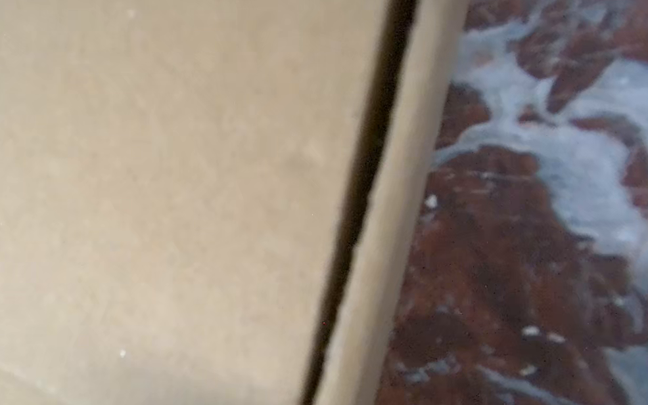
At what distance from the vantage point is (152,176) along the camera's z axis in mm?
71

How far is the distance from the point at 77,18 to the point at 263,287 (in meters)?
0.06

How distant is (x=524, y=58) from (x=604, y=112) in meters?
0.02

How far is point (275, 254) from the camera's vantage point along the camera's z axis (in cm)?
6.8

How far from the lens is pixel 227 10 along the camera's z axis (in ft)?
0.23

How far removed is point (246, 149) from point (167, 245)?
20mm

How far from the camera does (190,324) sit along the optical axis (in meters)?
0.07

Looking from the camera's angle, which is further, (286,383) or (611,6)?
(611,6)

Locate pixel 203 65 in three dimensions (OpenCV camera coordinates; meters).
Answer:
(-0.019, -0.020, 0.070)

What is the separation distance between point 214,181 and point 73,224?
0.094 feet

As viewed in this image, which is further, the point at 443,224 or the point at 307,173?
the point at 443,224

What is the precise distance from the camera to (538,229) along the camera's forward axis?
0.10 metres

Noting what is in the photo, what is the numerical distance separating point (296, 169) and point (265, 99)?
11 mm

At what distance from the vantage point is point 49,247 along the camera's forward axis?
73mm

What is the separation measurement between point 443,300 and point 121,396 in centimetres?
6.9

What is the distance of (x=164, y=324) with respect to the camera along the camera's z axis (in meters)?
0.07

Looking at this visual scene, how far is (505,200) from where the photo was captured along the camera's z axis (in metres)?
0.10

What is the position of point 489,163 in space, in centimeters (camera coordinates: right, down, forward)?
(3.1, -0.6, 10.4)

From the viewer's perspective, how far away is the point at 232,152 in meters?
0.07

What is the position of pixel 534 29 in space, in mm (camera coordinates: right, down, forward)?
(38, -30, 105)

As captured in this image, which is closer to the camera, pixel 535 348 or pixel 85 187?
pixel 85 187
